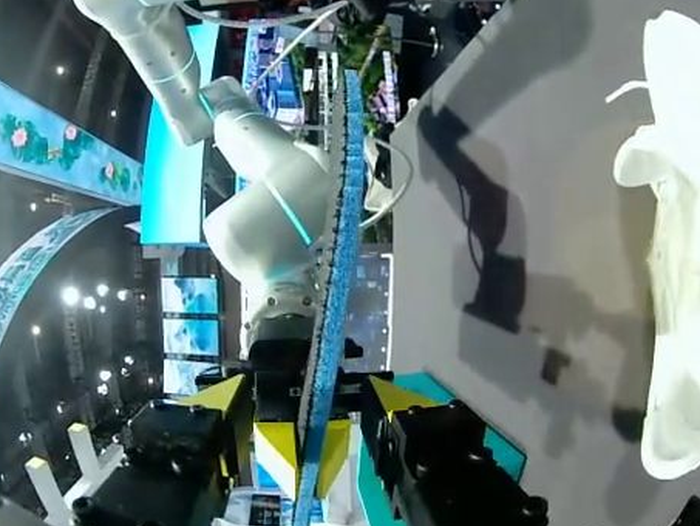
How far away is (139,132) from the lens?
446.5 centimetres

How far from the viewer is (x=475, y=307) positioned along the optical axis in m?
0.496

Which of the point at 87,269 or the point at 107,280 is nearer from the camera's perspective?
the point at 87,269

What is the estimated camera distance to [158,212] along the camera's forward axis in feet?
7.666

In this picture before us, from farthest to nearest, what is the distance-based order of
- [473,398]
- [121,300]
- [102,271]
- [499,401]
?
1. [121,300]
2. [102,271]
3. [473,398]
4. [499,401]

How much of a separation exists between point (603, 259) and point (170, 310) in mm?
6480

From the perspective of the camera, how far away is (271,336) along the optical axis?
0.740ft

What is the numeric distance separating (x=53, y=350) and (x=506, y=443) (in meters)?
5.199

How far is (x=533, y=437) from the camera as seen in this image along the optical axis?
0.318 metres

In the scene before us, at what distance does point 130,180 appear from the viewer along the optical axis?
13.598 feet

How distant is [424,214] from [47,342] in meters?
4.983

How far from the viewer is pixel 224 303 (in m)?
5.753

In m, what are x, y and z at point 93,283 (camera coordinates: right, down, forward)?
(-3.978, 0.338, 3.952)

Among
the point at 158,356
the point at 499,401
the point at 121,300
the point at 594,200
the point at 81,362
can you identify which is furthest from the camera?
the point at 158,356

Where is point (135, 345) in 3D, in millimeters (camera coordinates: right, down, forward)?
(-3949, 1560, 4986)

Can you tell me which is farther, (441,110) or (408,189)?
(408,189)

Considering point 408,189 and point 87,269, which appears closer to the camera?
point 408,189

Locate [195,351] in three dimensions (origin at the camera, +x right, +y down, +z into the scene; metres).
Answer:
(-2.955, 1.733, 5.654)

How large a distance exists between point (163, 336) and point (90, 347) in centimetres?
174.2

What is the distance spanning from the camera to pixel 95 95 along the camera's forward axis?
3.272m

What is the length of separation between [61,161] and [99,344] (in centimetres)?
301.0

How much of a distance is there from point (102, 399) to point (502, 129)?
242.06 inches

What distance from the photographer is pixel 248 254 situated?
0.343 meters
